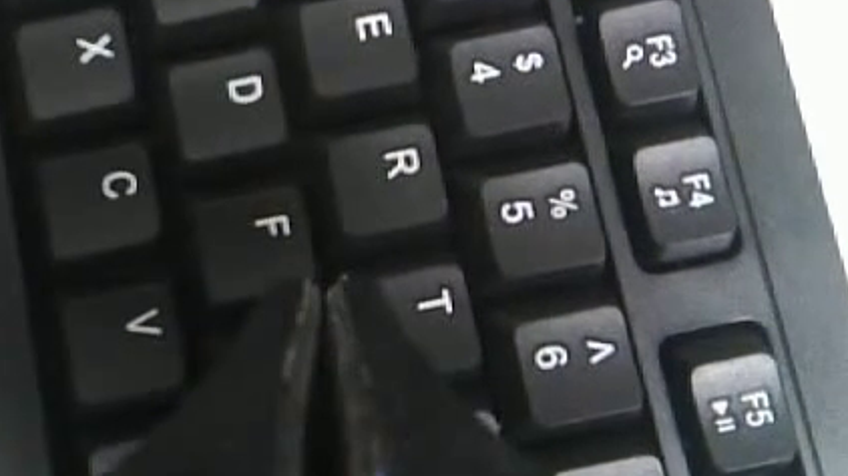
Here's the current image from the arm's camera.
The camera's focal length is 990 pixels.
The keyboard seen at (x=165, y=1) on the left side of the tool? Yep
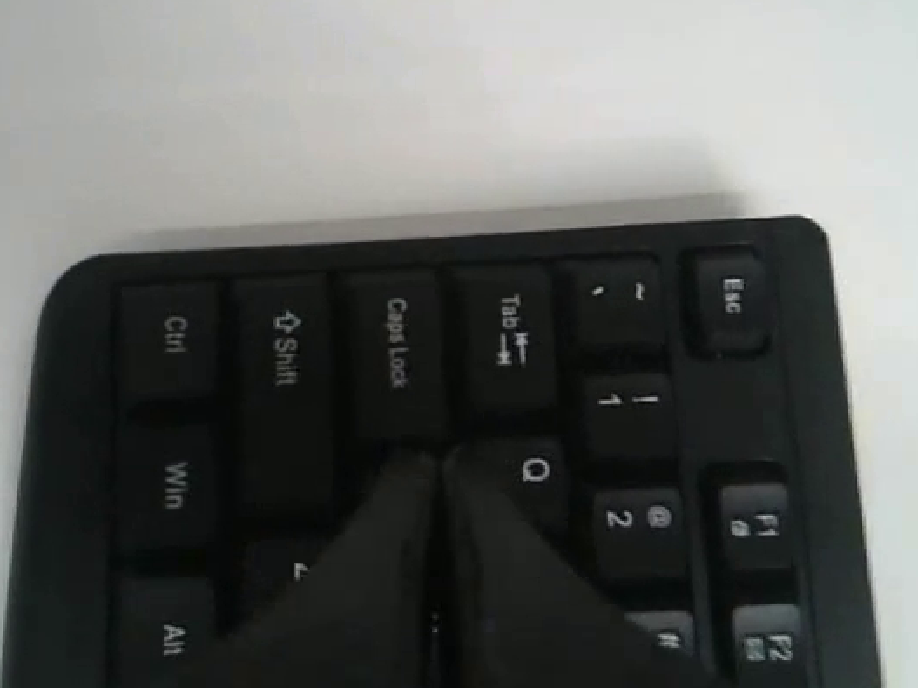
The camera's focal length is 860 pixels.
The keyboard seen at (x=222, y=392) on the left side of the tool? Yep
